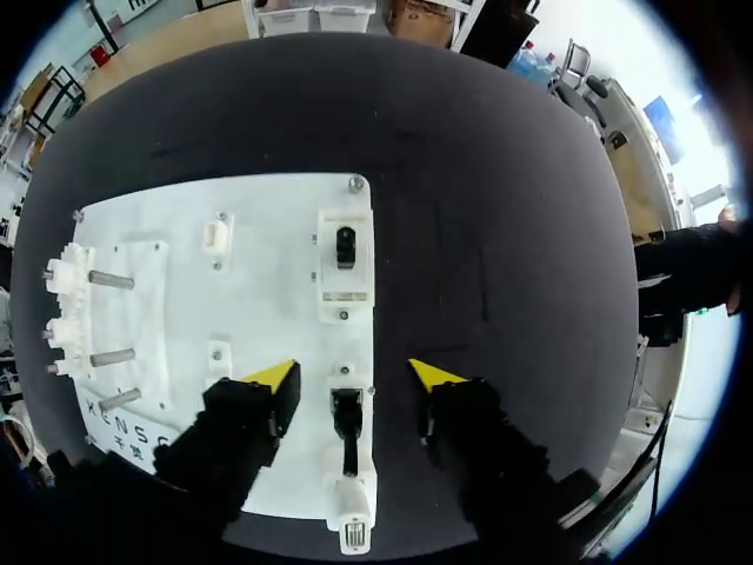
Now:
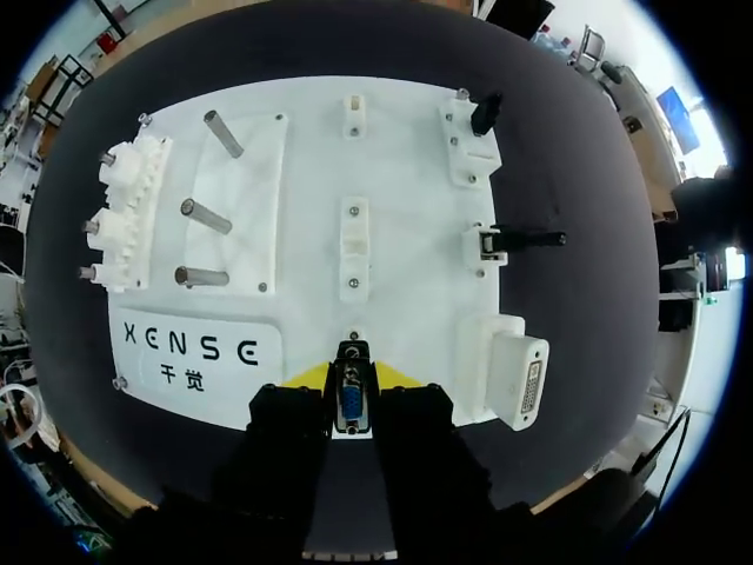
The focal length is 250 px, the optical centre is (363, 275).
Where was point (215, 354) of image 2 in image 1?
[145, 440]
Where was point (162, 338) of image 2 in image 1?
[111, 419]
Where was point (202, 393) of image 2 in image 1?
[143, 461]
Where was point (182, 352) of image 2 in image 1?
[125, 432]
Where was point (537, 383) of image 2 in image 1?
[363, 534]
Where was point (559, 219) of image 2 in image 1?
[482, 330]
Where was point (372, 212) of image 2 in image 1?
[235, 354]
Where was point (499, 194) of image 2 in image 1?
[389, 319]
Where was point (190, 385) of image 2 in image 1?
[134, 454]
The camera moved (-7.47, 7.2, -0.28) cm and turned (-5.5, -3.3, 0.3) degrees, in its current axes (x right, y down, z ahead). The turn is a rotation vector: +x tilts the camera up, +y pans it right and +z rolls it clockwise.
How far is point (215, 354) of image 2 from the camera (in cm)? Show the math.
In image 1: (145, 440)
Lens distortion: too large to triangulate
Depth ≈ 12.8 cm
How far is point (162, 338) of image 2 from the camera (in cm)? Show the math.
In image 1: (111, 419)
Lens distortion: too large to triangulate
Depth ≈ 12.4 cm
